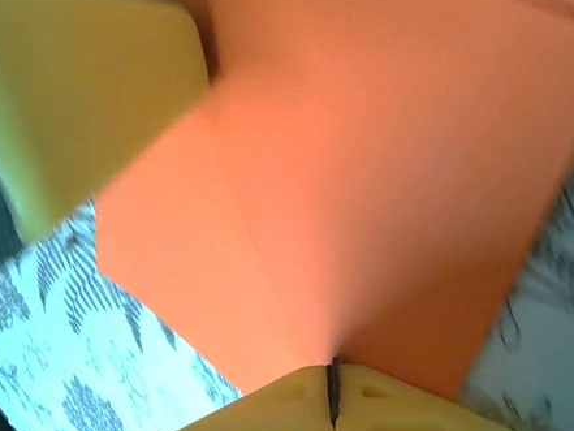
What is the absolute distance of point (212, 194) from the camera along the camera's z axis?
0.10 meters

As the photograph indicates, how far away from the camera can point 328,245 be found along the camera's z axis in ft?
0.28

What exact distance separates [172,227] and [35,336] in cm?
13.6

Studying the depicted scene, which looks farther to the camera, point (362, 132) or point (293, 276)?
point (293, 276)

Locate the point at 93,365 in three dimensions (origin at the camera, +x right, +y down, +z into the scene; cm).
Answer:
(-6.7, 5.2, 18.2)

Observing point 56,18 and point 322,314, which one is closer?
point 56,18

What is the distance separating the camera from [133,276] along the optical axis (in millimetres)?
135

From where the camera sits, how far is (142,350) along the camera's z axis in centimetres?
15.0

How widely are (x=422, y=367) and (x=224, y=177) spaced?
0.05m

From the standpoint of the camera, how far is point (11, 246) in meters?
0.07

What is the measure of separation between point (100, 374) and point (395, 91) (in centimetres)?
15.5

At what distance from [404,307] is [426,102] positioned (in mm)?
32

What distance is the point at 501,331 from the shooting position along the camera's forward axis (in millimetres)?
68

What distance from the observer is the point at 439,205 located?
2.66 inches

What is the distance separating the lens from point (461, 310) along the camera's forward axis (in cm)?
7.1

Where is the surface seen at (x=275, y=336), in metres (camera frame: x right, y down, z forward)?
(-0.002, 0.024, 0.103)

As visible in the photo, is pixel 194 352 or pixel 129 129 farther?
pixel 194 352

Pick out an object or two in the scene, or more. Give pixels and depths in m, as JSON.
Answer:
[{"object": "paper", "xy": [378, 173], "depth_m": 0.073}]
